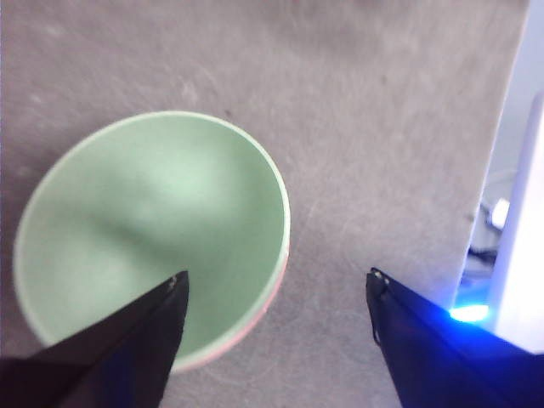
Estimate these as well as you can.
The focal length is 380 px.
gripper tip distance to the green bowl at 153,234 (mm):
181
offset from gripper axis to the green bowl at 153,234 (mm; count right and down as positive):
(-93, 50)
